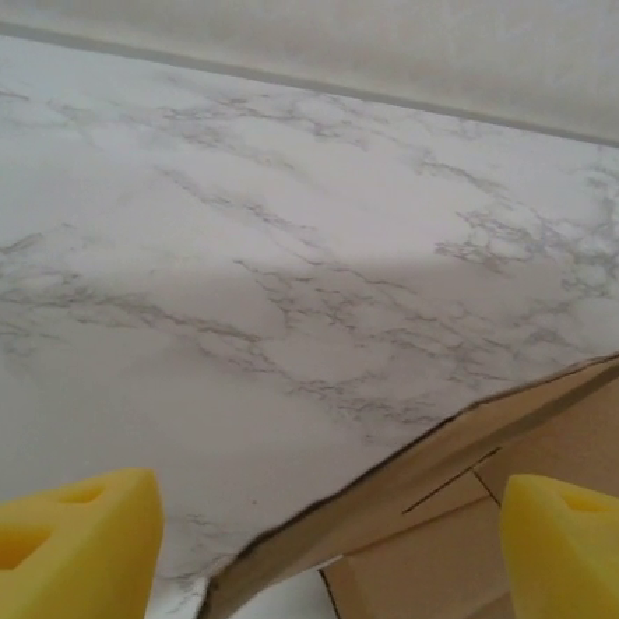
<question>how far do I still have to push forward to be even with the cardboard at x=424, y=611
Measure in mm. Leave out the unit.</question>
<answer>84</answer>
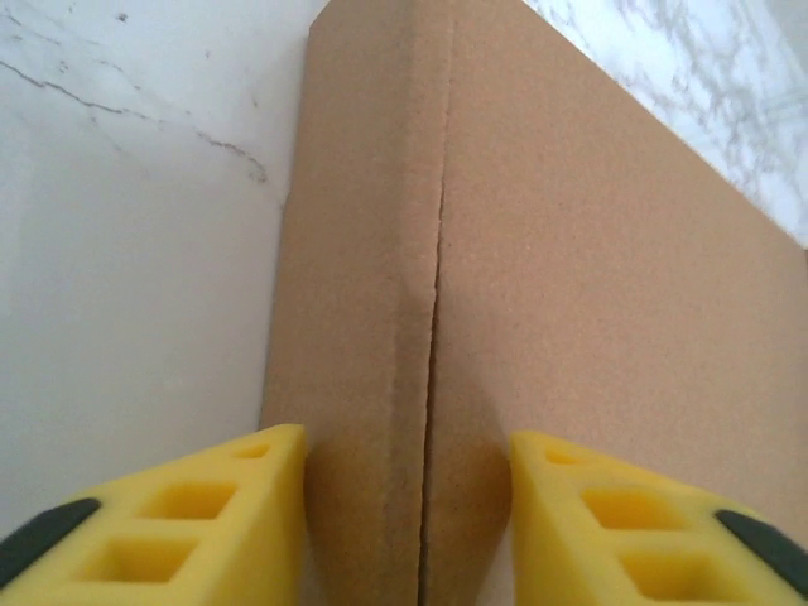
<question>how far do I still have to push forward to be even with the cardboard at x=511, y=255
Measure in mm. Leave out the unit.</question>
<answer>23</answer>
